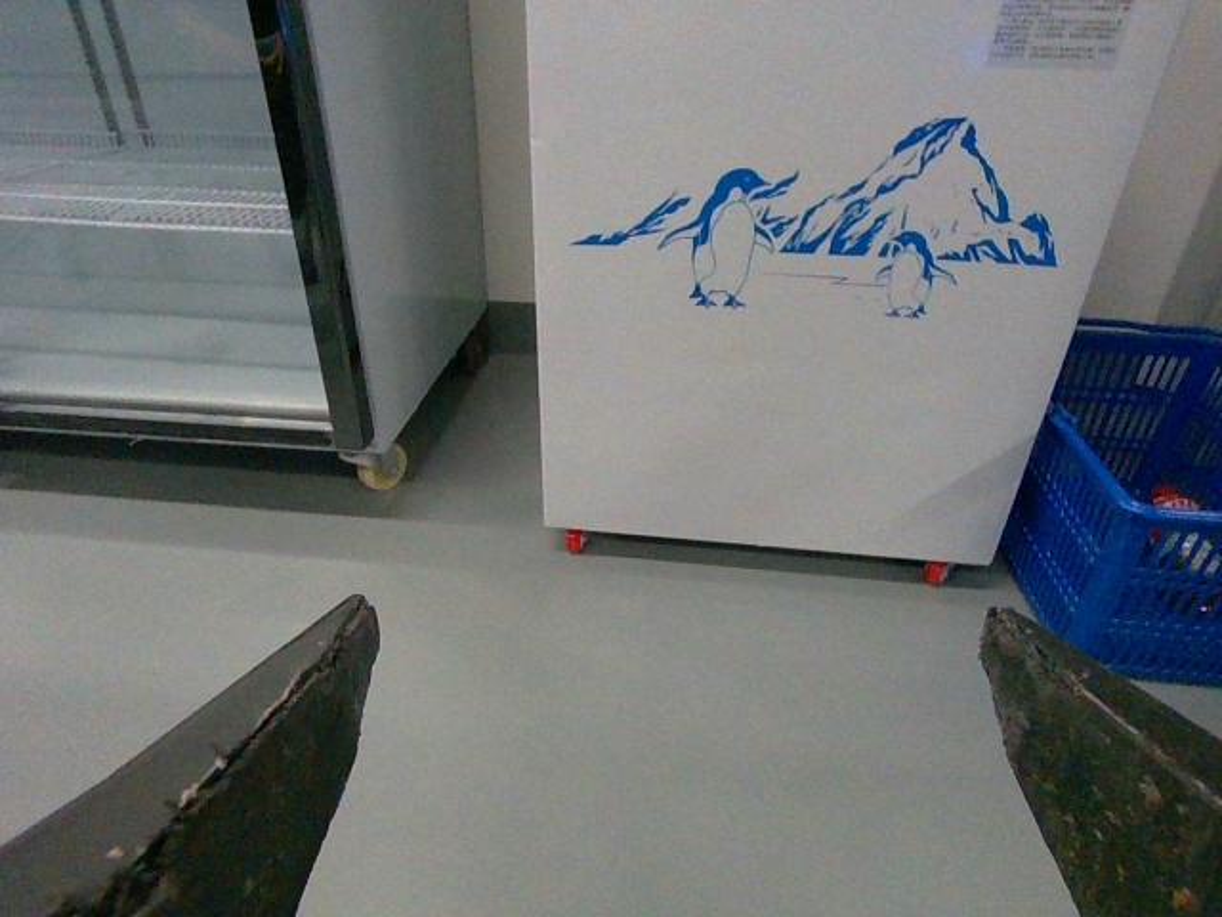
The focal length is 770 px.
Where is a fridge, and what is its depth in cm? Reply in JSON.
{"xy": [821, 214], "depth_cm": 67.9}
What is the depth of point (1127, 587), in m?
0.729
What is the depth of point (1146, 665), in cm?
77.4
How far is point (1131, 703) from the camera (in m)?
0.078
